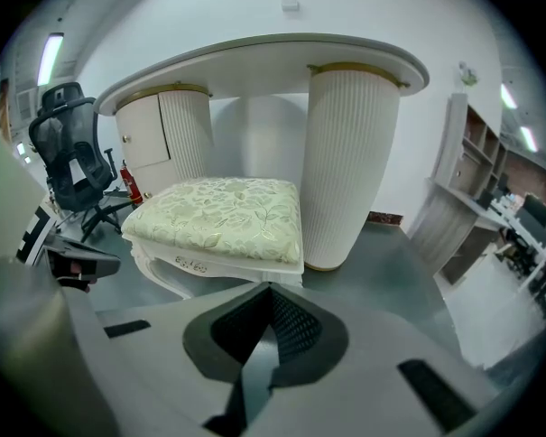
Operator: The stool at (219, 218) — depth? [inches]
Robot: Its depth is about 7.4 in.
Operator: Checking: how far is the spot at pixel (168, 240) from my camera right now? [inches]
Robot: Estimated at 6.7 in.
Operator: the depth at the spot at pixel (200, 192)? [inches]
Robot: Depth: 9.9 in.
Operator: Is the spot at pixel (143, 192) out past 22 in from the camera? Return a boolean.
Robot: false
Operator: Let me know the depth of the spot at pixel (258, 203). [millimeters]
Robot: Roughly 221 mm.
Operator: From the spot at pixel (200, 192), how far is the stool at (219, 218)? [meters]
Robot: It comes to 0.106 m.
